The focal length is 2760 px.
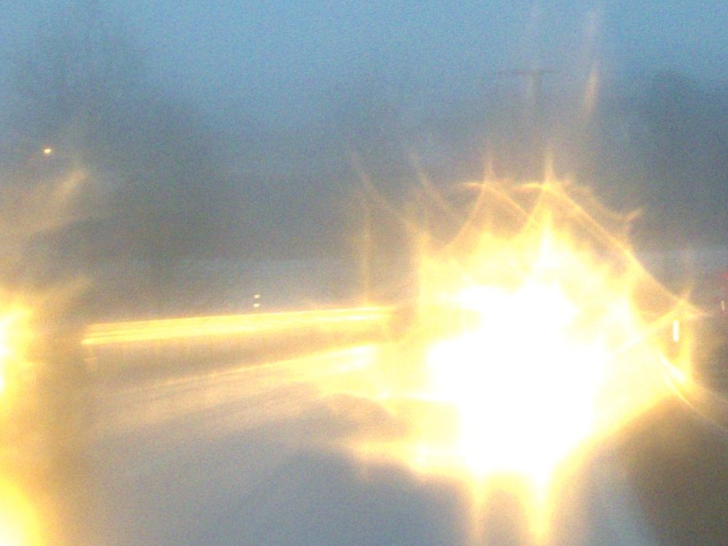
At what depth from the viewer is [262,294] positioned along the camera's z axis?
163ft

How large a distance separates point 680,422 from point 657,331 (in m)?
0.87

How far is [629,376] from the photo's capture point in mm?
25214

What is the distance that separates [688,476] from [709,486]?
612mm

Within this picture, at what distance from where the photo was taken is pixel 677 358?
987 inches

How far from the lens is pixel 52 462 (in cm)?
1950

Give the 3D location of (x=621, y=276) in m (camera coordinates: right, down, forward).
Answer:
(2.36, 0.03, 25.32)

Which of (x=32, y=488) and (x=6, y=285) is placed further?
(x=6, y=285)

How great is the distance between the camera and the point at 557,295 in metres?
64.1

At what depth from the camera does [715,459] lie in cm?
2242

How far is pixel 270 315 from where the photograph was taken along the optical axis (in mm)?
49747

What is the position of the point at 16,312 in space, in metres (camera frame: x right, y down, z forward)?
(-2.47, 0.27, 19.59)

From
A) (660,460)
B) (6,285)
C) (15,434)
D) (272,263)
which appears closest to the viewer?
(15,434)

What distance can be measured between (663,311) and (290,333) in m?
24.8

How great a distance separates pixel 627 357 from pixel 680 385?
56cm

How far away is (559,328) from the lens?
64112mm

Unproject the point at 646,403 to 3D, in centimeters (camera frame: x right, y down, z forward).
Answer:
(257, 118, 2509)

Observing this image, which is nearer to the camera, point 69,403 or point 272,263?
point 69,403

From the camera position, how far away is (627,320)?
2526cm

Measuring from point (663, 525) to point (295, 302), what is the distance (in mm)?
33020

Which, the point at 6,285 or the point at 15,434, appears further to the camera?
the point at 6,285

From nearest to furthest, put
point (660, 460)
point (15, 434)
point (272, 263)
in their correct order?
point (15, 434)
point (660, 460)
point (272, 263)

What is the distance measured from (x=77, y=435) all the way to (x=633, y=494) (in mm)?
4287
